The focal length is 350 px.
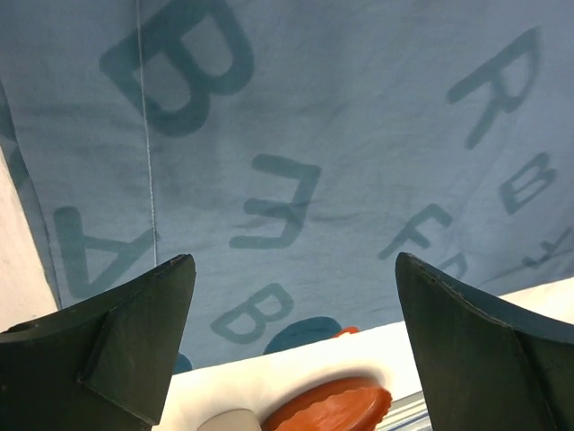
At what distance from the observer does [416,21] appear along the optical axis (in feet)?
0.55

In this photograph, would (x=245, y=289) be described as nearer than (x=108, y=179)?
No

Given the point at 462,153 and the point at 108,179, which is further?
the point at 462,153

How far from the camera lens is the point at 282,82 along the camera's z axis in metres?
0.16

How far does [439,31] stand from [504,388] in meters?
0.17

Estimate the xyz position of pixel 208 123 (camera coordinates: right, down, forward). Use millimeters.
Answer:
(-38, -42, 159)

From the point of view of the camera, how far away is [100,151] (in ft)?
0.49

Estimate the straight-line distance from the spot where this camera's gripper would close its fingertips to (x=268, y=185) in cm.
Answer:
5.6

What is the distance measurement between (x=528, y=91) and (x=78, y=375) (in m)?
0.27

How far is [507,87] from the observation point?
211 mm

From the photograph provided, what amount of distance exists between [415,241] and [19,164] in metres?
0.25

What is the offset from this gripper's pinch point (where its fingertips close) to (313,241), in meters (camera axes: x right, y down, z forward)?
(0.013, -0.002, 0.079)

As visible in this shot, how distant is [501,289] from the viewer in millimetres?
382

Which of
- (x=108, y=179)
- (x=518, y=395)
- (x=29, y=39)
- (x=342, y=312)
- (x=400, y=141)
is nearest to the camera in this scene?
(x=518, y=395)

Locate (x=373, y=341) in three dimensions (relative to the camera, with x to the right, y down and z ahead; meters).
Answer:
(0.081, 0.124, 0.346)

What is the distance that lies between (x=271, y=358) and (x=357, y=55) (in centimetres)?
24.1

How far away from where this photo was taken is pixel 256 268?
224 millimetres

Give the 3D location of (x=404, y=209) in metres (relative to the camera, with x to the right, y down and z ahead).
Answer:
(0.077, -0.004, 0.240)

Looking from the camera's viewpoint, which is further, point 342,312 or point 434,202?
point 342,312

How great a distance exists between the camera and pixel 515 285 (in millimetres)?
389

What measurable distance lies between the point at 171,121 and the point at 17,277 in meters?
0.11

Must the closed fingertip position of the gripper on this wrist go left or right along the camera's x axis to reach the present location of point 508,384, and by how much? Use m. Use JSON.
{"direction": "right", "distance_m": 0.043}

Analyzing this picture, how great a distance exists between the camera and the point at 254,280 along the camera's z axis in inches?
9.05

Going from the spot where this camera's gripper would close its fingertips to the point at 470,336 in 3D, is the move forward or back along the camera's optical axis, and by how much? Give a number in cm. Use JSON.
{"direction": "back", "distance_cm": 6.4}

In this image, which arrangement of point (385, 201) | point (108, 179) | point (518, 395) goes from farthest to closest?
1. point (385, 201)
2. point (108, 179)
3. point (518, 395)

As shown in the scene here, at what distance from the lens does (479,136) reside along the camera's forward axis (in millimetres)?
226

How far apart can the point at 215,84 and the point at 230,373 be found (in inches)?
9.12
